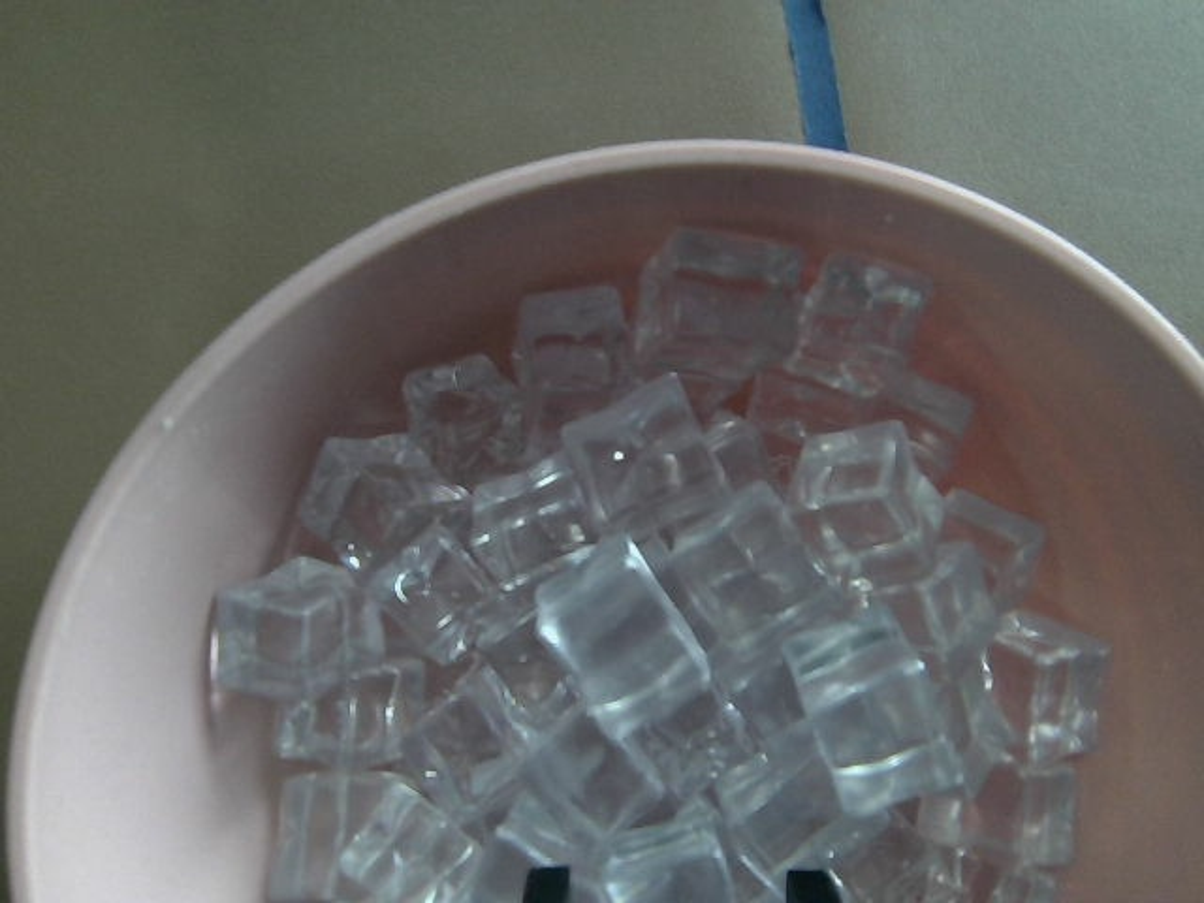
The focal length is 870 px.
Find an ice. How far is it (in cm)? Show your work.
Position in the image: (294, 629)
Opposite edges: (263, 578), (317, 692)
Size in pixels = sqrt((317 - 263)^2 + (692 - 578)^2) = 126 px
Real size: about 2.5 cm
Depth = focal length * real size / size in pixels = 870 * 2.5 / 126 = 17.3 cm
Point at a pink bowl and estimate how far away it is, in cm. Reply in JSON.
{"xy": [140, 789], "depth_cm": 14.6}
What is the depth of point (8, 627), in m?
0.22
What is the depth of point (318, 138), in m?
0.21
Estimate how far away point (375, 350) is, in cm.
15.3
